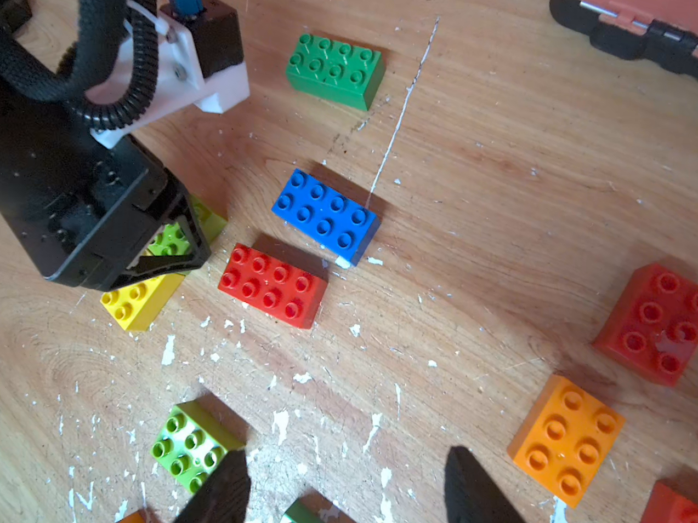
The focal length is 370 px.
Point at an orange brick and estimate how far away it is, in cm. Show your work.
Pixel: (562, 443)
Endpoints: (539, 482), (590, 396)
Span in pixels = sqrt((590 - 539)^2 + (482 - 396)^2) = 100 px
Real span ≈ 4.7 cm
Distance = focal length * real span / span in pixels = 370 * 4.7 / 100 = 17.4 cm
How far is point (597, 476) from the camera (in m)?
0.191
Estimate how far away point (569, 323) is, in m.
0.207
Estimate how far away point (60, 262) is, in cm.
16.9
